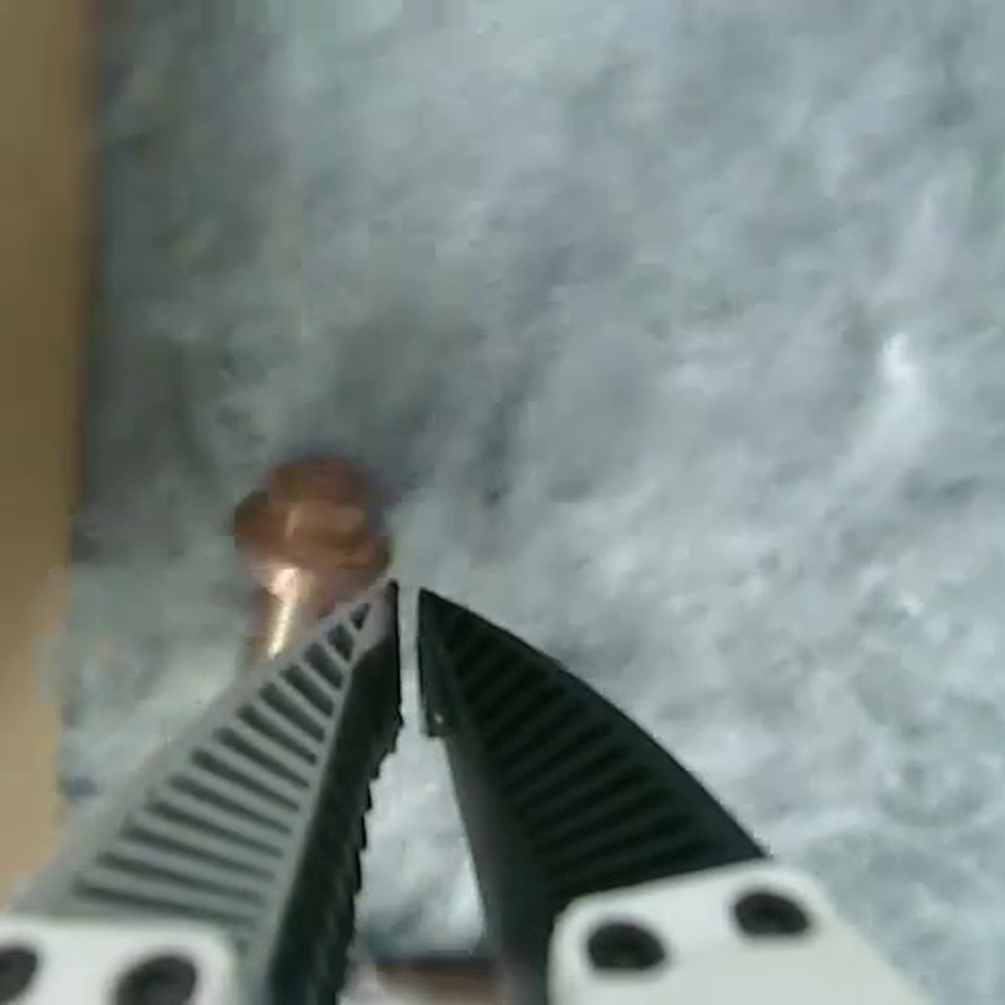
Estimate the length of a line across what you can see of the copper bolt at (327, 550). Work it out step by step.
Physical size ≈ 1.8 cm
Opposite edges: (246, 563), (391, 540)
Apparent size = √((391 - 246)² + (563 - 540)²) = 147 px
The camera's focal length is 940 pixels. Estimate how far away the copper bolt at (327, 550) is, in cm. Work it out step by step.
Depth = focal length · physical size / apparent size = 940 · 1.8 / 147 = 11.5 cm
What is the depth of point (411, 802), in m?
0.139
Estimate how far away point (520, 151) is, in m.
0.102
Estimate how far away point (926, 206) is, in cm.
10.1
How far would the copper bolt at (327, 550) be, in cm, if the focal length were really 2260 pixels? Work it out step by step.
Depth = focal length · physical size / apparent size = 2260 · 1.8 / 147 = 27.7 cm
